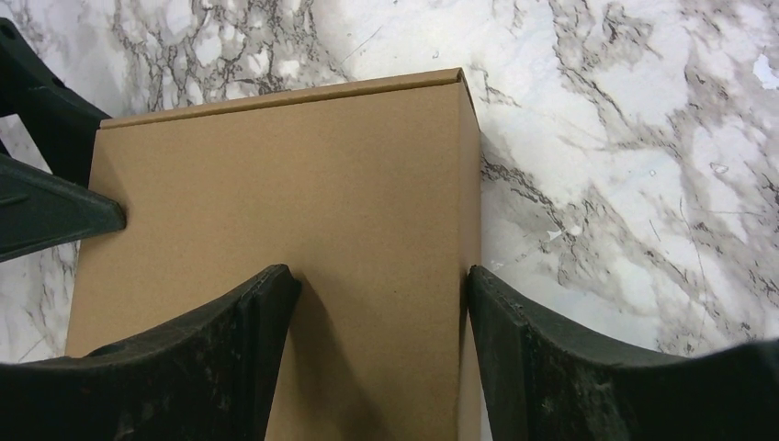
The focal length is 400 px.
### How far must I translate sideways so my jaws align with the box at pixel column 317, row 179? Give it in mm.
left: 23 mm

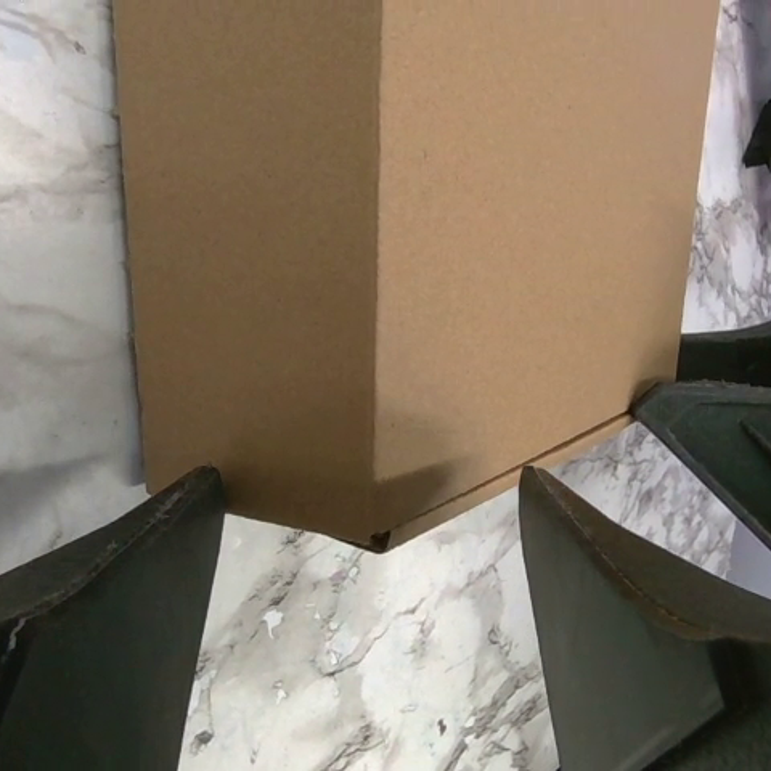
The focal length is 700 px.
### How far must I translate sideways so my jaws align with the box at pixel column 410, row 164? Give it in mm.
right: 8 mm

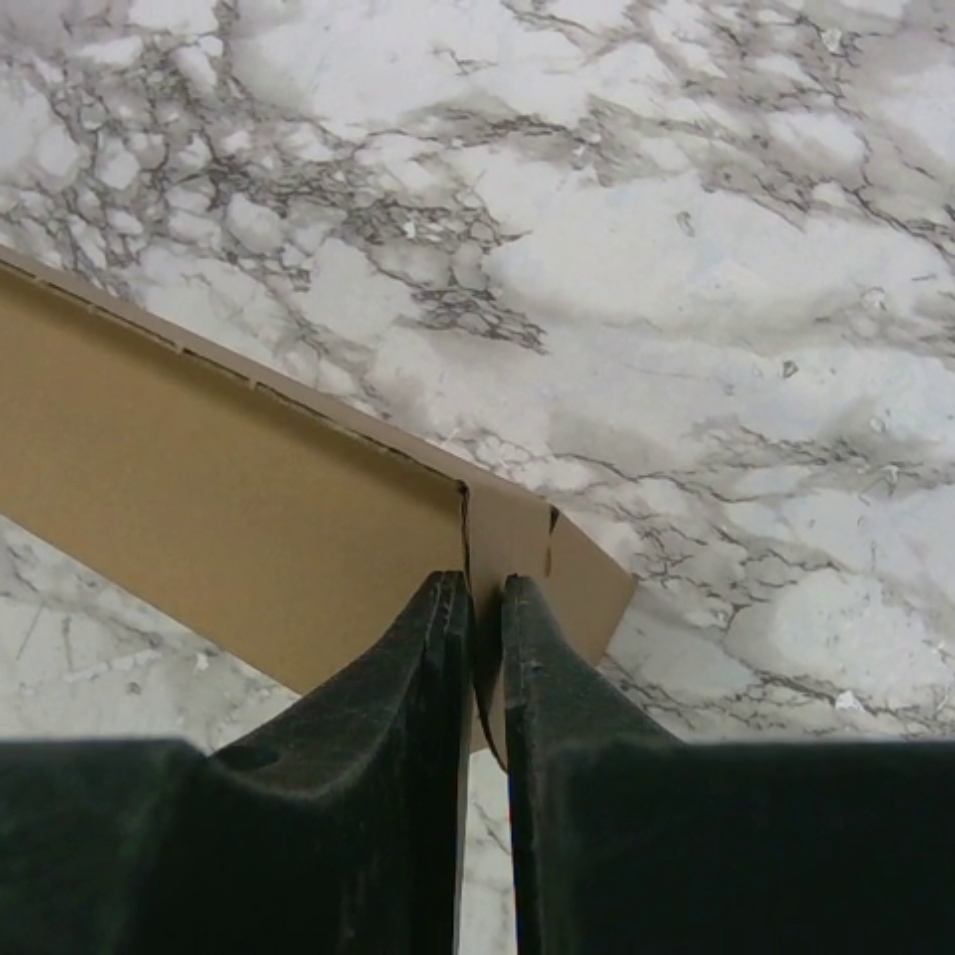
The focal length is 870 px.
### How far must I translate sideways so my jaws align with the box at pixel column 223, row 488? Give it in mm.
left: 61 mm

